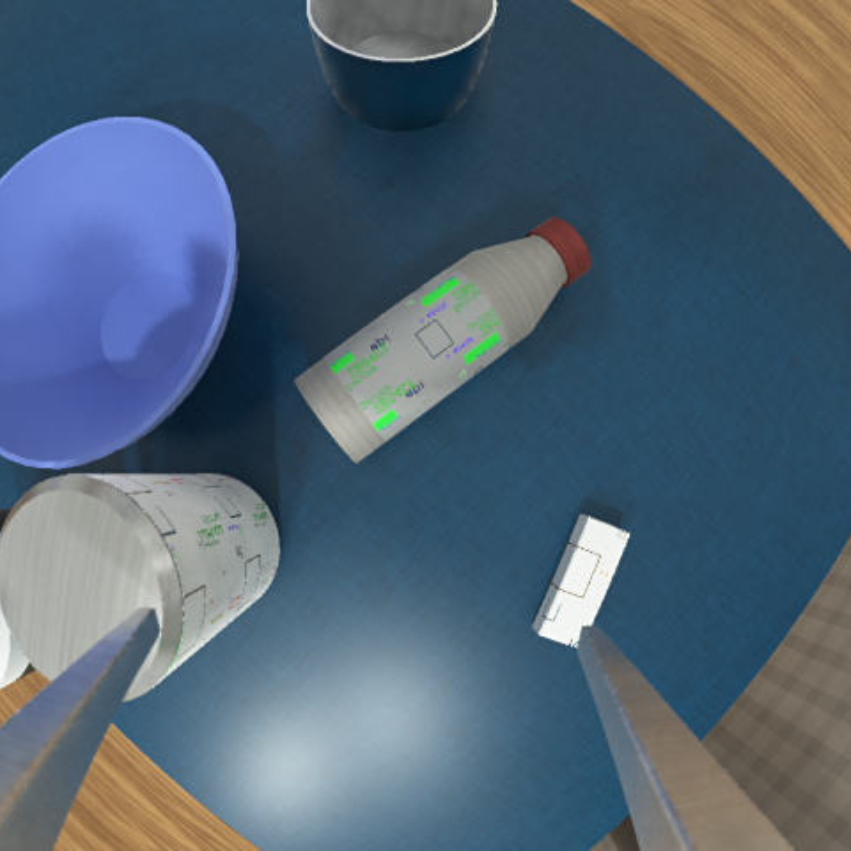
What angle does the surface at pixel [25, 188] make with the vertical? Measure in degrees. 18
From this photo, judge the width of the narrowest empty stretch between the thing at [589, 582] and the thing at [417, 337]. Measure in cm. 8.1
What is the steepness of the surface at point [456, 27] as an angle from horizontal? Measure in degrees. 82
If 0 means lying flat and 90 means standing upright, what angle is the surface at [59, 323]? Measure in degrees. 54
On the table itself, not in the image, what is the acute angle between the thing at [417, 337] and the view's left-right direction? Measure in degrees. 37
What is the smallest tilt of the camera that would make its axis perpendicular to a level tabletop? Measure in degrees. 5
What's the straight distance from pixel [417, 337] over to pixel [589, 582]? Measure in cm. 13.1
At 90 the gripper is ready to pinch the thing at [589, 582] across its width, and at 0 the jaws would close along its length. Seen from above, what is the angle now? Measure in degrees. 69
